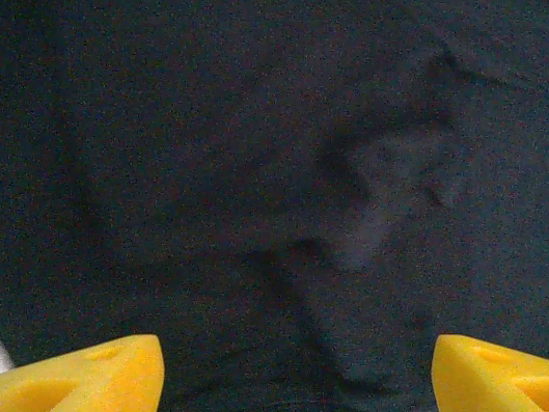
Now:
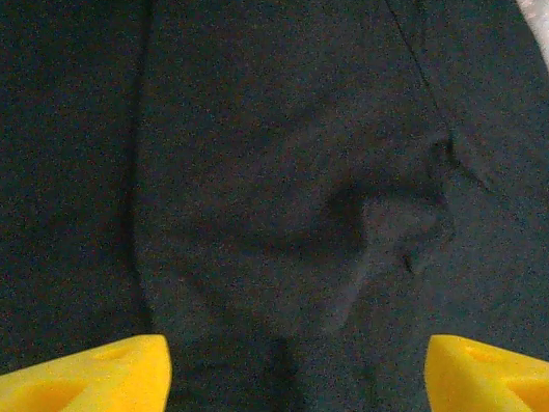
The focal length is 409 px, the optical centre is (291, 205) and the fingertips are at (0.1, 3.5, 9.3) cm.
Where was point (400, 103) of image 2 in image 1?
[364, 36]
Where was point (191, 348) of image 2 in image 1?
[212, 338]
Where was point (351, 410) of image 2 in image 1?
[393, 365]
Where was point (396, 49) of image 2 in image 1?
out of view
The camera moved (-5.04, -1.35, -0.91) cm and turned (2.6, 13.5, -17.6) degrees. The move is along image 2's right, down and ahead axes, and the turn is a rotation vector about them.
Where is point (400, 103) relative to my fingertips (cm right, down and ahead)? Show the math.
Match in image 1: (364, 36)
Lens distortion: small
With the camera's turn undone = (364, 36) rotated by (-2.6, -13.5, 17.6) degrees = (311, 76)
Shift in x = 311 − 400 = -89 px
Pixels from centre = 311 − 291 = 20 px
Depth = (focal length × move right − pixels from centre × move ahead) ÷ shift = (409 × (-5.04) − 20 × (-0.91)) ÷ (-89) = (-2061.36 − (-18.2)) ÷ (-89) = -2043.16 ÷ (-89) = 23.0 cm
Right of the camera = (x − centre x) × depth ÷ focal length = (400 − 291) × 23.0 ÷ 409 = 6.1 cm
Down from the camera = (y − centre y) × depth ÷ focal length = (103 − 205) × 23.0 ÷ 409 = -5.7 cm
From the fingertips = (right, down, depth) − fingertips = (6.1, -5.7, 23.0) − (0.1, 3.5, 9.3) = (6.0, -9.2, 13.7) cm
Between the fingers? no
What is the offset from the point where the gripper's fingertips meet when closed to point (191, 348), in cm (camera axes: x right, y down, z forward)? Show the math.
Match in image 1: (212, 338)
Lens distortion: small
With the camera's turn undone = (212, 338) rotated by (-2.6, -13.5, 17.6) degrees = (59, 323)
Shift in x = 59 − 191 = -132 px
Pixels from centre = 59 − 291 = -232 px
Depth = (focal length × move right − pixels from centre × move ahead) ÷ shift = (409 × (-5.04) − (-232) × (-0.91)) ÷ (-132) = (-2061.36 − 211.12) ÷ (-132) = -2272.48 ÷ (-132) = 17.2 cm
Right of the camera = (x − centre x) × depth ÷ focal length = (191 − 291) × 17.2 ÷ 409 = -4.2 cm
Down from the camera = (y − centre y) × depth ÷ focal length = (348 − 205) × 17.2 ÷ 409 = 6.0 cm
From the fingertips = (right, down, depth) − fingertips = (-4.2, 6.0, 17.2) − (0.1, 3.5, 9.3) = (-4.3, 2.5, 7.9) cm
Between the fingers? no
